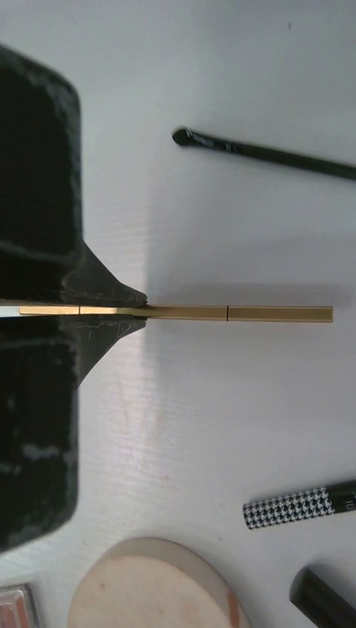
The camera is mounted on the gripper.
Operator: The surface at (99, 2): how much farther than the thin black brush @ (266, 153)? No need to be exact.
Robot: 41 millimetres
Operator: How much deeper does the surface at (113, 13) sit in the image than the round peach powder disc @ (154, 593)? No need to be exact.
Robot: 42 millimetres
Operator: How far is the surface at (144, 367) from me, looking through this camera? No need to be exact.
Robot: 158 millimetres
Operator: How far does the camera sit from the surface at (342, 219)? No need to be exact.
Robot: 131 millimetres
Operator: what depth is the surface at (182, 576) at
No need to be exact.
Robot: 133 millimetres
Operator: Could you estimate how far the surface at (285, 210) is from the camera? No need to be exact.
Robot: 139 millimetres
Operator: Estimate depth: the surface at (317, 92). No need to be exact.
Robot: 137 millimetres
